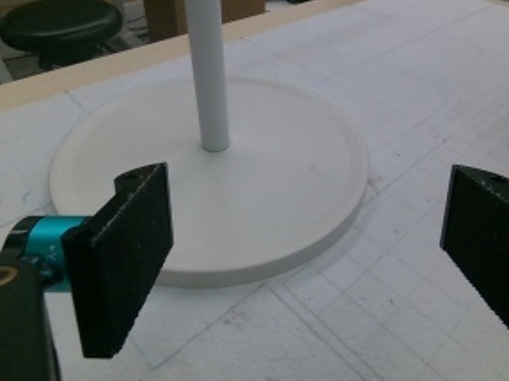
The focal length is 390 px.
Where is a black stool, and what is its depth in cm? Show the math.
Location: (59, 29)
Edge pixels: (4, 41), (120, 20)
Span in pixels = √((120 - 4)² + (41 - 20)²) = 118 px
Physical span ≈ 29.2 cm
Distance from the camera = focal length · physical span / span in pixels = 390 · 29.2 / 118 = 96.5 cm
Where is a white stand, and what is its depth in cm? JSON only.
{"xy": [268, 192], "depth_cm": 23.1}
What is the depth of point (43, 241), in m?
0.077
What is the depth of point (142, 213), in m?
0.087
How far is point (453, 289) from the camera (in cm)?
19.6
